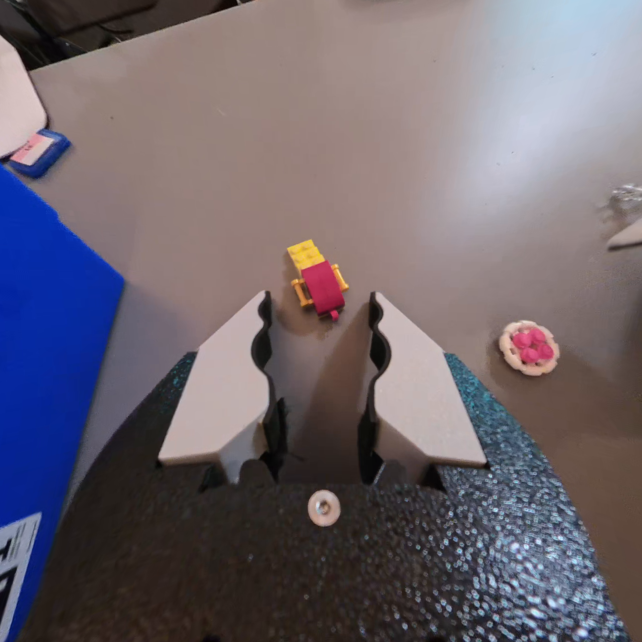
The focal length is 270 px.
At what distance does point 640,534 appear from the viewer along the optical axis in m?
0.119

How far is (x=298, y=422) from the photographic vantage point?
0.441ft

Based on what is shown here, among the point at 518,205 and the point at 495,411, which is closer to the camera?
the point at 495,411

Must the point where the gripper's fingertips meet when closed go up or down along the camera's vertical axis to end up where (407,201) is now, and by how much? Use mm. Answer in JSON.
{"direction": "up", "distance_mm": 64}

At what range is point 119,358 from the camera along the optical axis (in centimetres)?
14.4

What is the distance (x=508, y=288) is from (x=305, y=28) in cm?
27.8

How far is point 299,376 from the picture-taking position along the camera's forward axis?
142mm

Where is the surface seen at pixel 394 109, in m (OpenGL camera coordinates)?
(0.056, 0.160, -0.204)

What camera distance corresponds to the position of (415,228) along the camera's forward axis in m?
0.171

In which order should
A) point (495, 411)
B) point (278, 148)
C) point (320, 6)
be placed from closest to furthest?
point (495, 411) < point (278, 148) < point (320, 6)

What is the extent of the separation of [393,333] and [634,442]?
0.139 m

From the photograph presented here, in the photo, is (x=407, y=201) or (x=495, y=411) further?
(x=407, y=201)

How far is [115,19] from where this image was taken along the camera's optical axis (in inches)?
10.97

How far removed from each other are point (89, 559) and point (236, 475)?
1.11 inches

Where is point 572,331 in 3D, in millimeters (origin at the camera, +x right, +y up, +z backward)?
(139, -6, -149)

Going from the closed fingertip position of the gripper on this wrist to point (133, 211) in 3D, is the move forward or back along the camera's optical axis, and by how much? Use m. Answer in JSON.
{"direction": "forward", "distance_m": 0.022}

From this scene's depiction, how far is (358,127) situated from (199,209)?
0.426 feet

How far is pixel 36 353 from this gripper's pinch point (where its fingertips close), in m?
0.123

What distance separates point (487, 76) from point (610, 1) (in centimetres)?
16.6

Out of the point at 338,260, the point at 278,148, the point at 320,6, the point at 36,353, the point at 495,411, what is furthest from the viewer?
the point at 320,6

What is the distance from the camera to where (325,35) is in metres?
0.232

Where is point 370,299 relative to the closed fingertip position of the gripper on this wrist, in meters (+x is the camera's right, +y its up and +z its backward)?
(0.026, -0.003, 0.007)

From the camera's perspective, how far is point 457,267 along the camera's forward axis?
0.532 feet

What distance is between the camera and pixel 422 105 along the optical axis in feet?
0.674

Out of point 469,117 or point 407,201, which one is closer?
point 407,201

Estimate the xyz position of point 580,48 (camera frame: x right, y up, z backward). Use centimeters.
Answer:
(21.8, 22.8, -22.6)

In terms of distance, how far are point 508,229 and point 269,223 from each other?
0.152 meters
